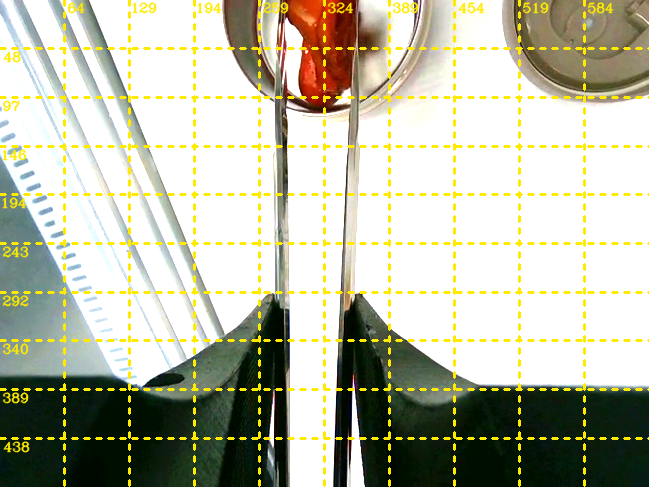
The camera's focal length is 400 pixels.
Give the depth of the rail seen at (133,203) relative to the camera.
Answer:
approx. 12.9 inches
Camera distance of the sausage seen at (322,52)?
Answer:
approx. 9.0 inches
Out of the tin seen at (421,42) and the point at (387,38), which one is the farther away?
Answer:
the point at (387,38)
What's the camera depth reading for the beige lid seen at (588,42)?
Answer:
approx. 8.8 inches
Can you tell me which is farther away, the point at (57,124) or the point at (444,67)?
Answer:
the point at (57,124)
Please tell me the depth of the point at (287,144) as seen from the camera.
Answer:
approx. 11.1 inches
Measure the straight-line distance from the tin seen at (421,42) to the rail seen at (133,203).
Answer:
approx. 9.9 inches
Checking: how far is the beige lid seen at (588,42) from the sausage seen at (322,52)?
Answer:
approx. 6.0 inches
